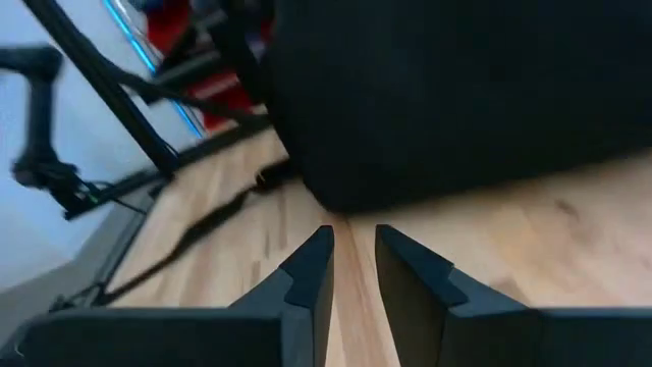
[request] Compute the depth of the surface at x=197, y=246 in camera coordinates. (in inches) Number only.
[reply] 16.9
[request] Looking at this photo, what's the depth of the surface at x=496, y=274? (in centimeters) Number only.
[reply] 23.9
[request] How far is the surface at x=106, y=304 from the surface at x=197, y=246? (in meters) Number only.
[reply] 0.130
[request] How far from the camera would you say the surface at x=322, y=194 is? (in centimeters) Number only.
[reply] 34.9
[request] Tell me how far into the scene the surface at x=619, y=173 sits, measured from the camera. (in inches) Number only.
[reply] 10.4
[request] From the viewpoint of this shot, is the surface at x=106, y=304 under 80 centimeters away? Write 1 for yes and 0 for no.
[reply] 1
